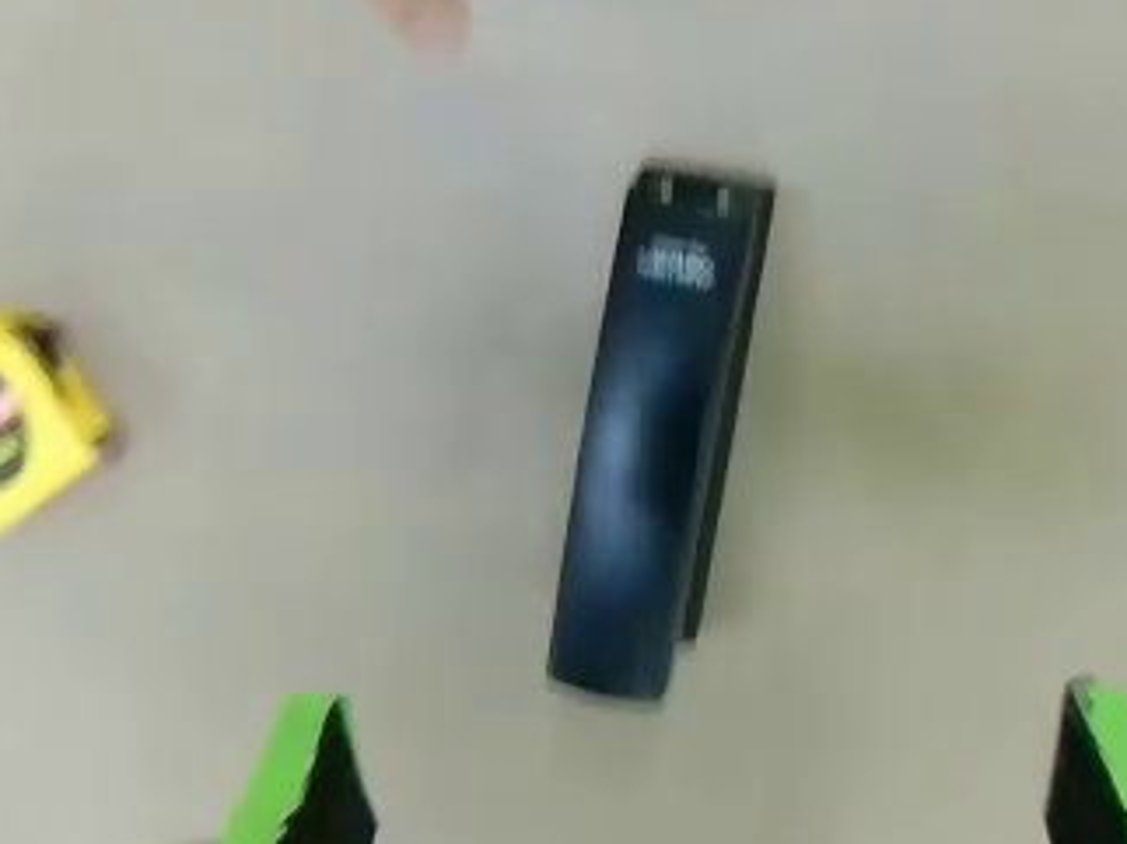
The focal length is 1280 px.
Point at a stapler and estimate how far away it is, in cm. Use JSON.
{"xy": [656, 436], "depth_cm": 26.9}
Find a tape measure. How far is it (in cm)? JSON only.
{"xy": [5, 422], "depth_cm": 31.9}
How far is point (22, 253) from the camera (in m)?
0.329
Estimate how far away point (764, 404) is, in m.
0.310
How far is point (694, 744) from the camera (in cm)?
33.7
